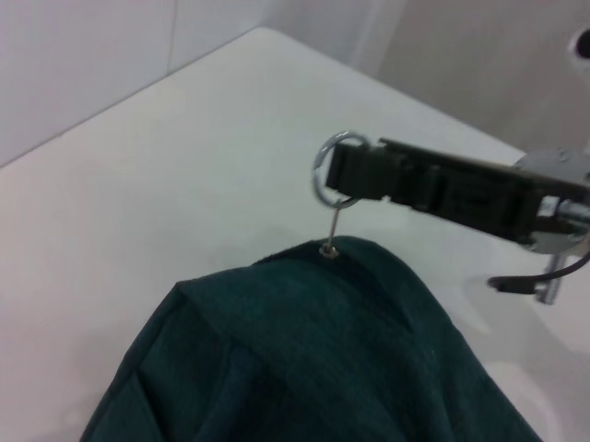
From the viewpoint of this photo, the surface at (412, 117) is 71.0 centimetres away.
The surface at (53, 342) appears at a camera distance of 37.5 centimetres.
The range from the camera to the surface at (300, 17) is 87.0 centimetres.
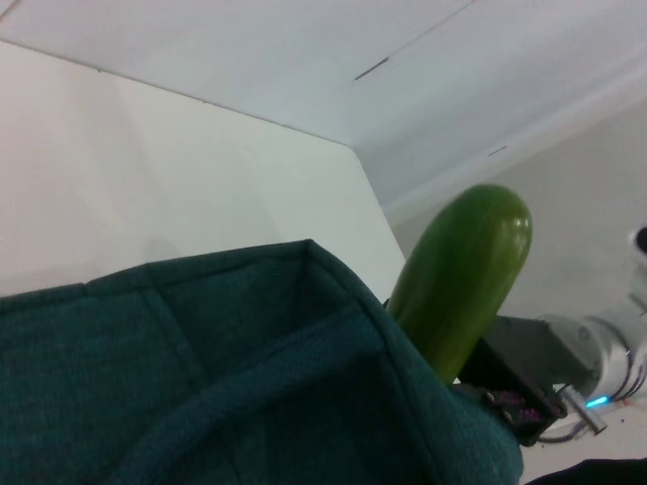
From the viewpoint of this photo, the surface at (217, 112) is 60.9 centimetres away.
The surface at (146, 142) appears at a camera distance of 48.9 centimetres.
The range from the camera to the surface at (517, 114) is 108.7 centimetres.
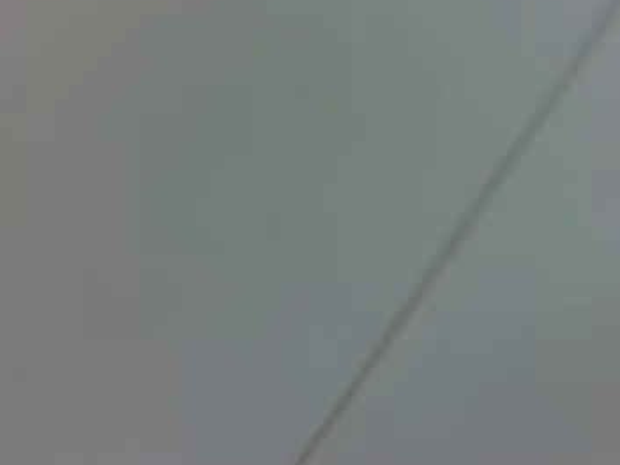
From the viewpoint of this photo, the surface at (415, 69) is 54.0 centimetres away.
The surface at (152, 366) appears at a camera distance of 52.3 centimetres.
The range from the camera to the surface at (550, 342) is 67.4 centimetres.
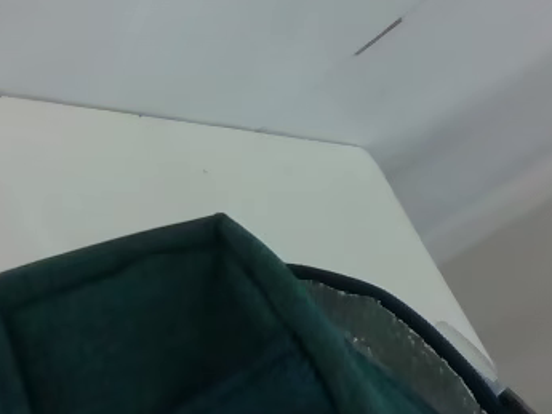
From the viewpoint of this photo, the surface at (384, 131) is 95.6 centimetres away.
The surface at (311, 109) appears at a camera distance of 81.4 centimetres.
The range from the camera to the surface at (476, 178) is 129.9 centimetres.
